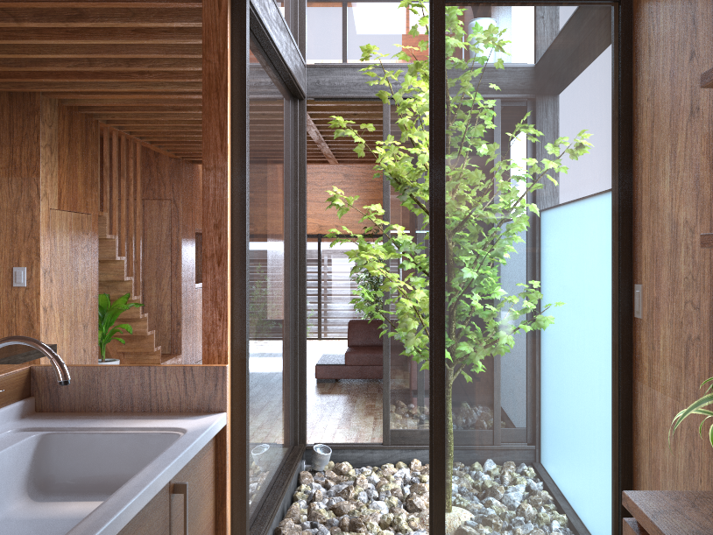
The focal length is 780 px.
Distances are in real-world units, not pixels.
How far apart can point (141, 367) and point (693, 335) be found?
1651 mm

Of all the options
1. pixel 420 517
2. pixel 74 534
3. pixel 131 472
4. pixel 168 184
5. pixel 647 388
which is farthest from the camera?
pixel 168 184

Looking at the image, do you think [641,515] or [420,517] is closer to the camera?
[641,515]

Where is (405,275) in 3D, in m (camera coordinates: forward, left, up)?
(5.08, -0.32, -0.05)

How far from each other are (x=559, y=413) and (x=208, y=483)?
1456mm

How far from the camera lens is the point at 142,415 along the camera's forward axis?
2.20m

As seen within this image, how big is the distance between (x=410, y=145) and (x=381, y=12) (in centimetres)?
89

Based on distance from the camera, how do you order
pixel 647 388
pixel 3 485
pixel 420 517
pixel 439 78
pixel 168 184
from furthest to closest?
pixel 168 184 > pixel 420 517 > pixel 439 78 > pixel 647 388 > pixel 3 485

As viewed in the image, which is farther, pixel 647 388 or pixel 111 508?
pixel 647 388

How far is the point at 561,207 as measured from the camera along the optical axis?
117 inches

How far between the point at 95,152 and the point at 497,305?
4.13 meters

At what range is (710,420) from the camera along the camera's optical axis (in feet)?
7.27

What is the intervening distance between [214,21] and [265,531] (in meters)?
2.21

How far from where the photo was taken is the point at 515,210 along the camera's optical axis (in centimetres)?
298

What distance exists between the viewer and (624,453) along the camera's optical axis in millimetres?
2960

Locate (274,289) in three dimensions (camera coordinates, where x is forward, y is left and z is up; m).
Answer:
(4.24, 0.44, -0.12)

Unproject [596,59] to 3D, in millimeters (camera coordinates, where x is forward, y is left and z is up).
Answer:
(2958, -929, 805)

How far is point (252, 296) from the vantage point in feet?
11.8

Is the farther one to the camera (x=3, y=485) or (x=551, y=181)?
(x=551, y=181)

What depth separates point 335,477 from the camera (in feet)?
15.6

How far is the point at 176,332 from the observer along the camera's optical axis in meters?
8.52

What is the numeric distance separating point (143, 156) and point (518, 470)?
21.5ft

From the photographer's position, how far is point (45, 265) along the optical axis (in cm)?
522
